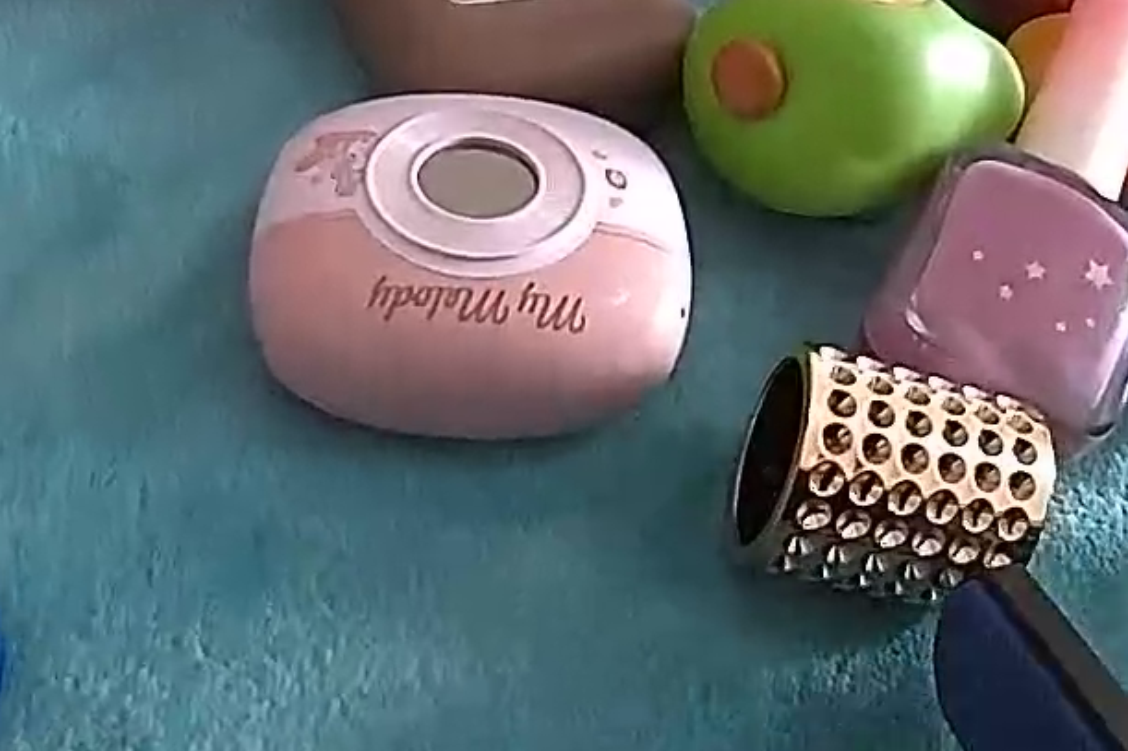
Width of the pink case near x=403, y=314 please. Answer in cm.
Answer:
4.9
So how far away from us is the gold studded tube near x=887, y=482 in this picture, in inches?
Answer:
4.3
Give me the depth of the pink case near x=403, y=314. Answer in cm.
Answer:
11.9
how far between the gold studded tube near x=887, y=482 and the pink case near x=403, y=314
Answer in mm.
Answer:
53
